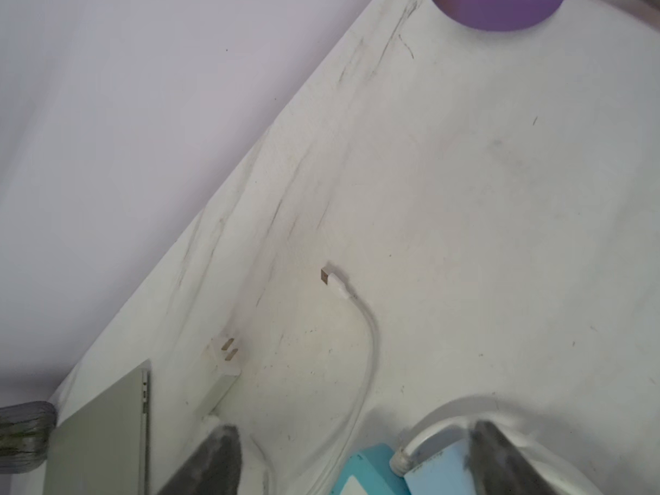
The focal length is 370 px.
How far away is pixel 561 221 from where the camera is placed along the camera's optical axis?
21.7 cm

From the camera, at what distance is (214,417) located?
39.3cm

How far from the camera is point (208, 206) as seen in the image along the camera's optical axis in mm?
515

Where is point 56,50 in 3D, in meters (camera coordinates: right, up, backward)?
(-0.260, 0.176, -0.359)

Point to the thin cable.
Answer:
[372,328]

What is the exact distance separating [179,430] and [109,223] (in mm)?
273

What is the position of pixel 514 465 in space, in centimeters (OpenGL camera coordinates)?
(3.9, -4.2, -7.5)

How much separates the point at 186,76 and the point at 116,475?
1.495ft

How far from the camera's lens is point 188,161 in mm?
486

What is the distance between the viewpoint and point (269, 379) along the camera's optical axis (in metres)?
0.355

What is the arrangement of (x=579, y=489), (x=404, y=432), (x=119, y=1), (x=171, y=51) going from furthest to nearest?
(x=171, y=51)
(x=119, y=1)
(x=404, y=432)
(x=579, y=489)

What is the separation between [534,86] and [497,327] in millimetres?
159

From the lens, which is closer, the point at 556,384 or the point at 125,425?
the point at 556,384

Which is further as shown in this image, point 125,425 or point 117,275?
point 117,275

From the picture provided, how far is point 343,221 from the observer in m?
0.339

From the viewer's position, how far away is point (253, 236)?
42.8cm

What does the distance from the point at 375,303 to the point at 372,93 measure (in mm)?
192

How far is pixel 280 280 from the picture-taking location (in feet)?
1.243
